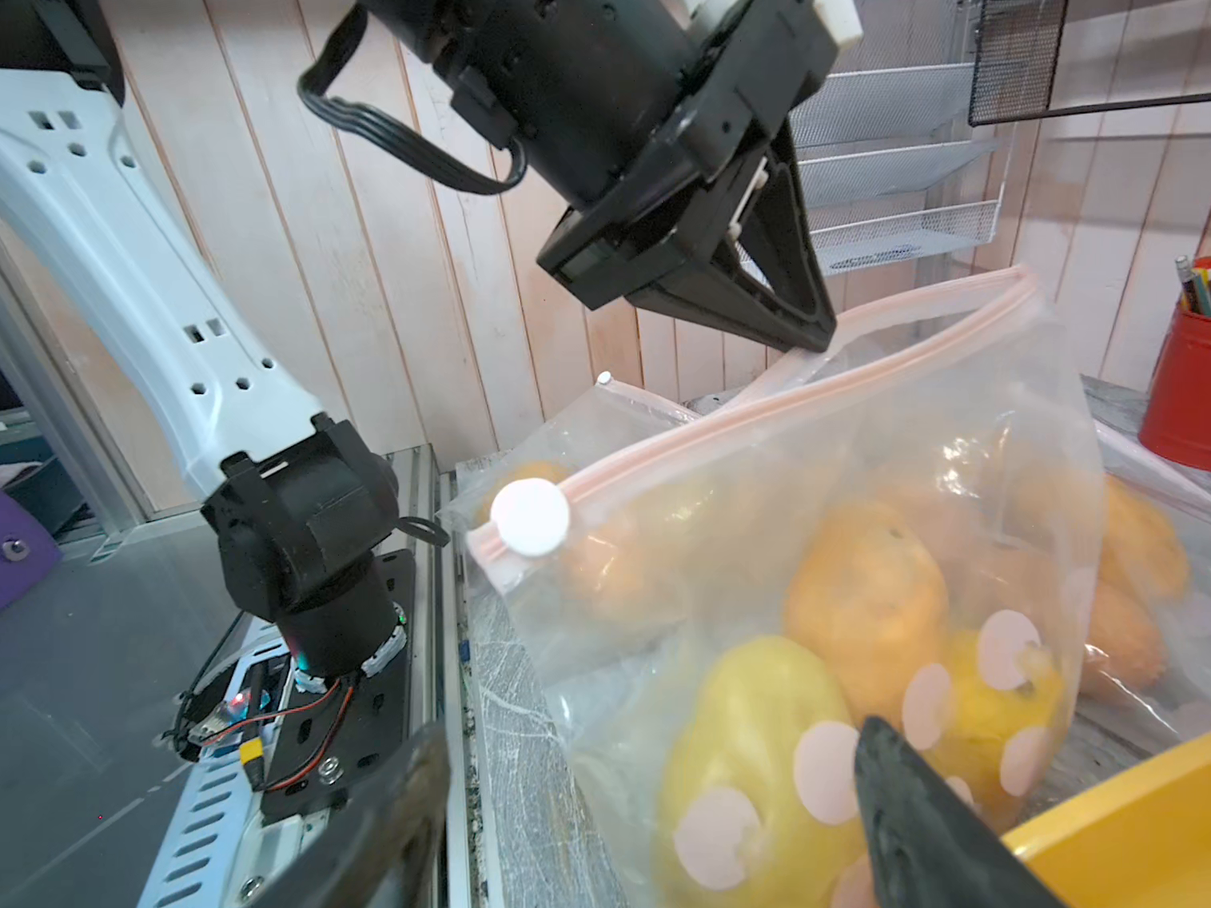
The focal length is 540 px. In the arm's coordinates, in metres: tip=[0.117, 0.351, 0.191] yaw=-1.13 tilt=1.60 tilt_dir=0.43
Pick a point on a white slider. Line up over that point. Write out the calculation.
White slider: at (532, 515)
Spot straight below the gripper: below the picture
Gap right in the picture ≈ -0.027 m
Gap up in the picture ≈ 0.041 m
Picture right, in the arm's axes = (cos(yaw), sin(yaw)) = (cos(-1.13), sin(-1.13)) = (0.427, -0.904)
Picture up, in the arm's axes = (-sin(yaw), cos(yaw)) = (0.904, 0.427)
Move = gap right × picture right + gap up × picture up = -0.027 × (0.427, -0.904) + 0.041 × (0.904, 0.427) = (0.026, 0.042) m
Goal = tip + move = (0.117, 0.351) + (0.026, 0.042) = (0.143, 0.393) m
Length of the move = √(0.026² + 0.042²) = 0.049 m
Lined up to begin with (within 0.02 m)? 0.049 ≥ 0.02, so no
